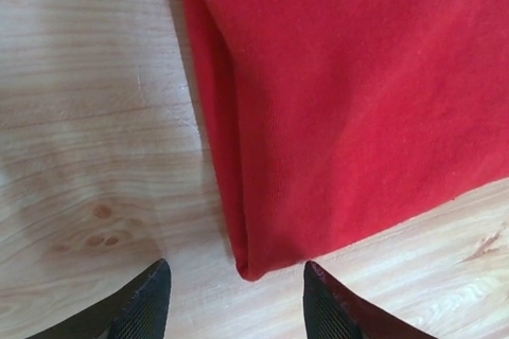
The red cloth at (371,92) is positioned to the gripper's right.
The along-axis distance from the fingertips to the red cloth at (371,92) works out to 0.03m.
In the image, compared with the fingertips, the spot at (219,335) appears lower.
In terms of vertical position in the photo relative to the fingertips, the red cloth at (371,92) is further up.
